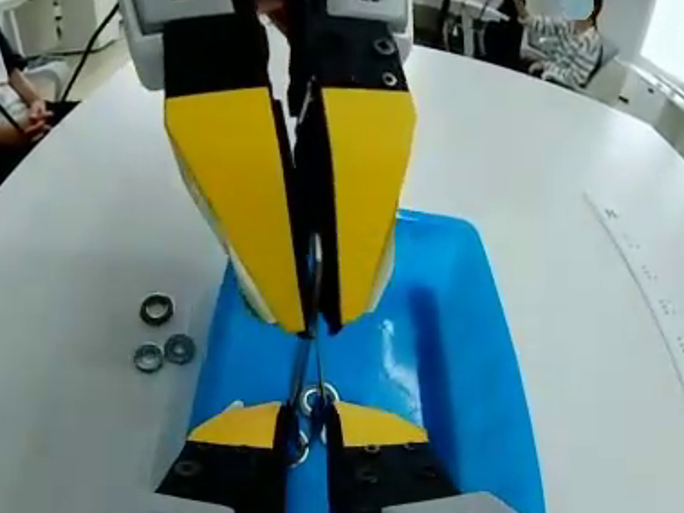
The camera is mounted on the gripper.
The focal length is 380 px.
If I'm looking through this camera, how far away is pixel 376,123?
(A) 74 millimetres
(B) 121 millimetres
A

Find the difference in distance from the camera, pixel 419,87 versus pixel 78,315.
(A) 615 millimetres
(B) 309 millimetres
B

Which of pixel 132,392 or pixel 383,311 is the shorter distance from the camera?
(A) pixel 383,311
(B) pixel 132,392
B

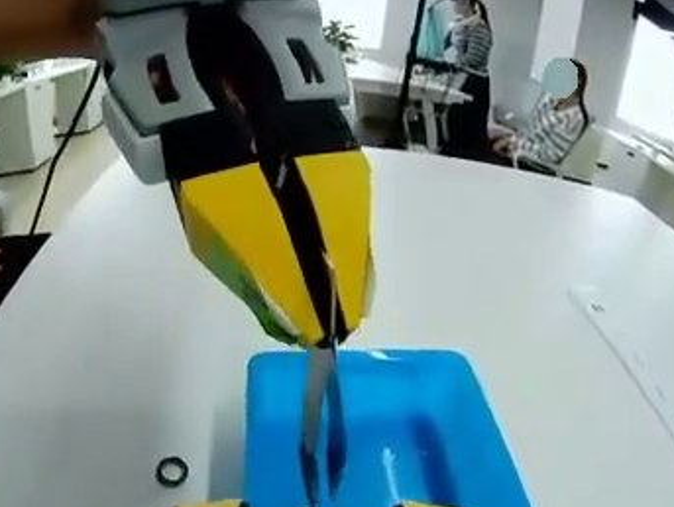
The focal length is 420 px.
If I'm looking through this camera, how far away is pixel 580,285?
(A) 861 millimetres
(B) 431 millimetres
B

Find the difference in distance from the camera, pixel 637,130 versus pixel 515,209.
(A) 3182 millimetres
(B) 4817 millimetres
A

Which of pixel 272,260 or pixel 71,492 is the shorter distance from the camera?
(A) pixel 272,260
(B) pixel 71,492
A

